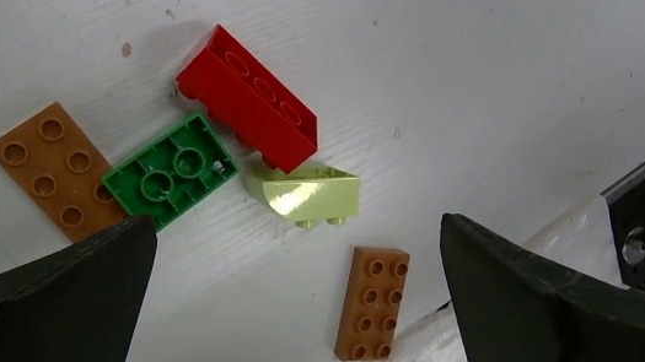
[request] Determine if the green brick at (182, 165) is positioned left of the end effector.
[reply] Yes.
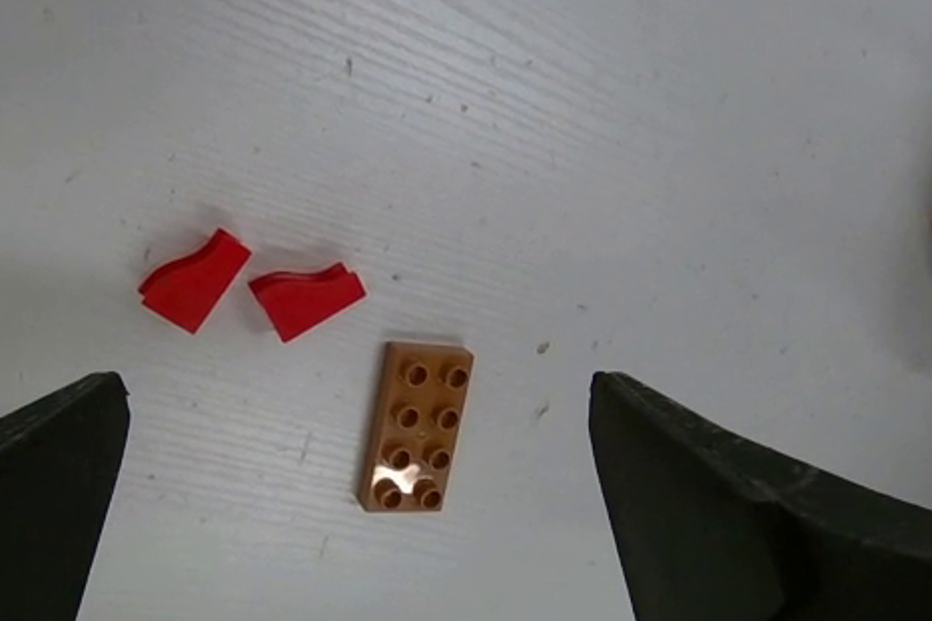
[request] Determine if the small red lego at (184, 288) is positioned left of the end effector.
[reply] Yes.
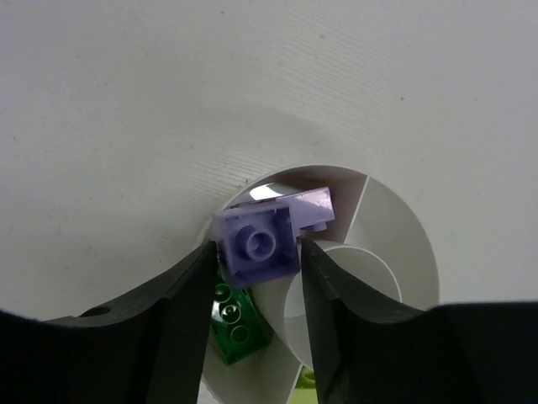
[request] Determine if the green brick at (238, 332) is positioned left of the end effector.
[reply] Yes.
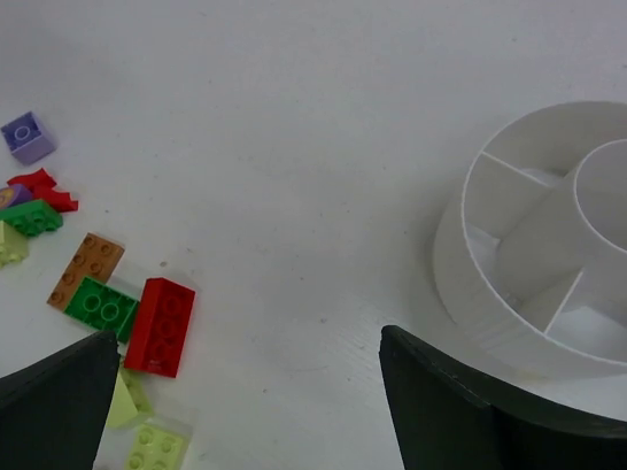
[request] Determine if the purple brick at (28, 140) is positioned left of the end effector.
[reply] Yes.
